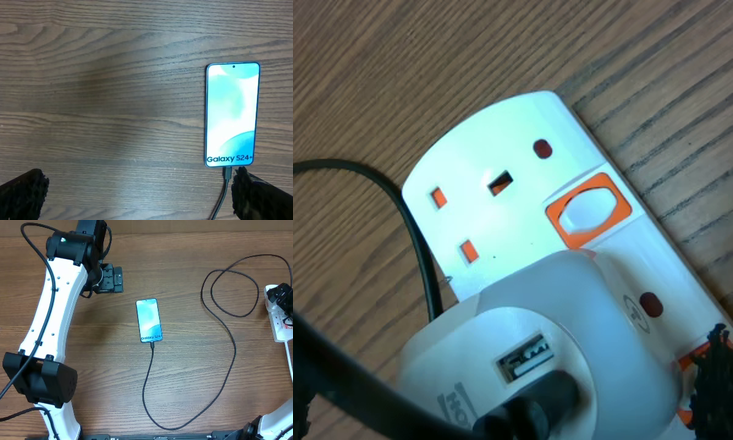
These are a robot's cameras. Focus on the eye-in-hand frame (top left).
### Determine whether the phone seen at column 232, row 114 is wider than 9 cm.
No

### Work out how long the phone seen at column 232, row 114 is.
15.5 cm

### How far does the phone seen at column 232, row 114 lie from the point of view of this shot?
28.9 cm

